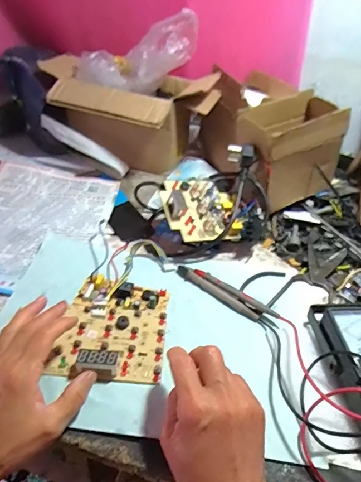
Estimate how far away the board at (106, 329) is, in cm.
43.7
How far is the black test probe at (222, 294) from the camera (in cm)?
50.0
